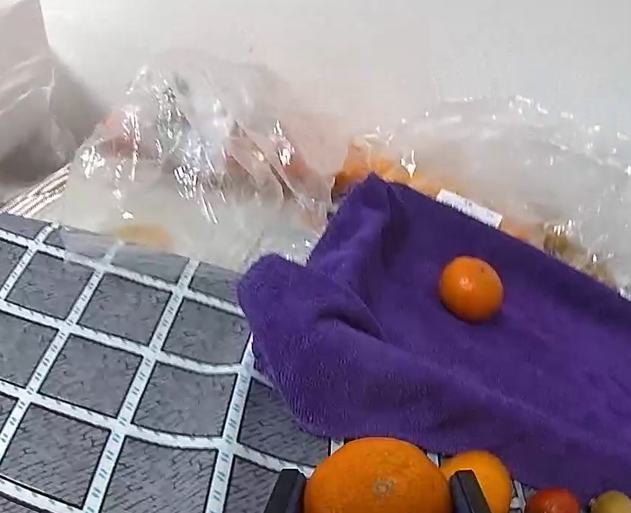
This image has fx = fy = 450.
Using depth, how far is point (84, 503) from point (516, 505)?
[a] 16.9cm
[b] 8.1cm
[a]
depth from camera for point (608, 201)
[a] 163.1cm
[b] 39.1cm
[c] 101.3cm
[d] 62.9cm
[b]
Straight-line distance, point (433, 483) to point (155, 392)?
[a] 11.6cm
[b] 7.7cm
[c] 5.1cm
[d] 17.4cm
[a]
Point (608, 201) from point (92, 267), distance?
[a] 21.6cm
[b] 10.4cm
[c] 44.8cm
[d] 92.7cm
[c]
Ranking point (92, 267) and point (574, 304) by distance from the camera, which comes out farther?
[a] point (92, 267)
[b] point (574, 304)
[b]
